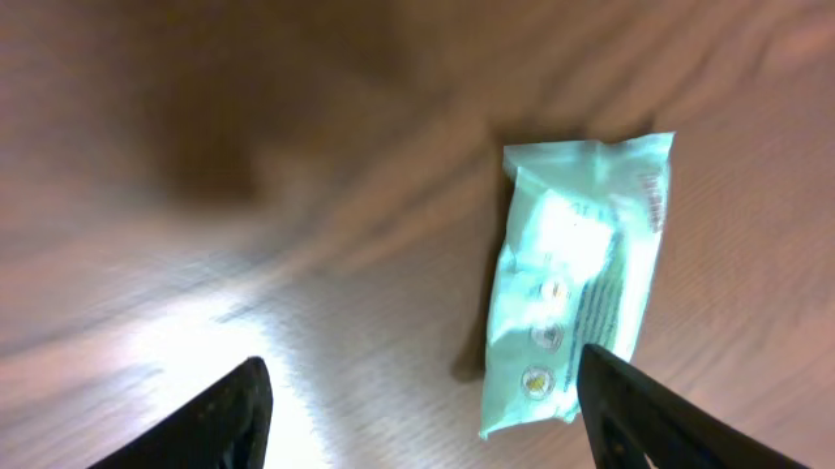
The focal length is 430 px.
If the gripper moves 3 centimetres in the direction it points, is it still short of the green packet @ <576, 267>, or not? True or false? true
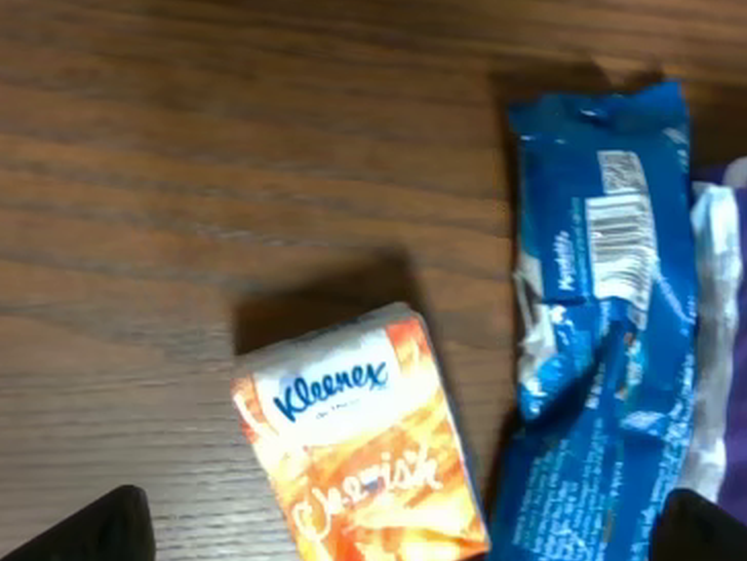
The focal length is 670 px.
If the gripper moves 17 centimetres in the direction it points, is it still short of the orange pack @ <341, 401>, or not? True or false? false
